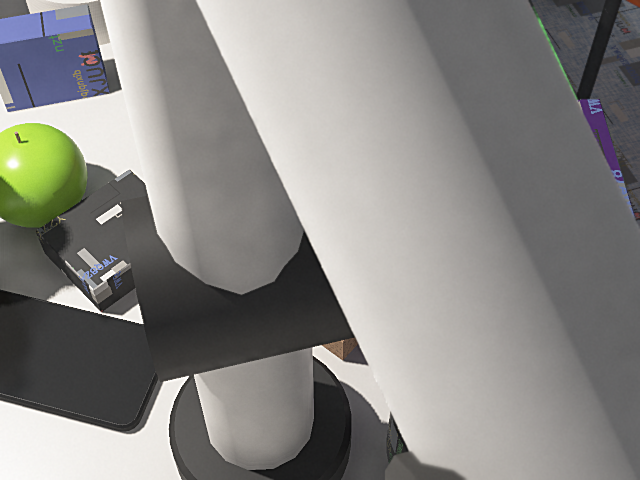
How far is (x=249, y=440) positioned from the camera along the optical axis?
1.679ft

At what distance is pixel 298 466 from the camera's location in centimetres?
54.7

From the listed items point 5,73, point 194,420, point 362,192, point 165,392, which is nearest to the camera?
point 362,192

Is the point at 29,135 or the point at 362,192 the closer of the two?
the point at 362,192

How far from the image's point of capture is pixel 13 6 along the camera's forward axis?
0.848 meters

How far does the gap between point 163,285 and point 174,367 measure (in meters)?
0.041

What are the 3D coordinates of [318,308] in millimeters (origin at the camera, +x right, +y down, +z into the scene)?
(-1, 30, 402)

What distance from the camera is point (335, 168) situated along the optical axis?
18.1 centimetres

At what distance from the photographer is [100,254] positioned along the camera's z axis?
645 millimetres

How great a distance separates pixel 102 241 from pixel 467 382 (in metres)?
0.510

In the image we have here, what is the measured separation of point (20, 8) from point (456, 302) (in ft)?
2.531

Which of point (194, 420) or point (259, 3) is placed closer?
point (259, 3)

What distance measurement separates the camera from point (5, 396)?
60.5 centimetres

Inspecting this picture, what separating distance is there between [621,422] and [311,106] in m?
0.084

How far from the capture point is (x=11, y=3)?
0.851 metres

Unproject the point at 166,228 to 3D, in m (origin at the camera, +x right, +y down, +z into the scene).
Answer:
(-0.062, -0.005, 0.372)

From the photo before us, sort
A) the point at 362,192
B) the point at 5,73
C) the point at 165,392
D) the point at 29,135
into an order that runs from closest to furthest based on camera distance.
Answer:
the point at 362,192, the point at 165,392, the point at 29,135, the point at 5,73

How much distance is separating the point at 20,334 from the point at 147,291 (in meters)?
0.285

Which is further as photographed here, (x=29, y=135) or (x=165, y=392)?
(x=29, y=135)

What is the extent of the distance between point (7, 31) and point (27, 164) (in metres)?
0.139

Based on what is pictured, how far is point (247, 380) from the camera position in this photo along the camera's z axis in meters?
0.454

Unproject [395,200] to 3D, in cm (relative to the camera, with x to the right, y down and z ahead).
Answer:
(1.4, -0.8, 17.6)

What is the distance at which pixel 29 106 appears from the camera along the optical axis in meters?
0.768
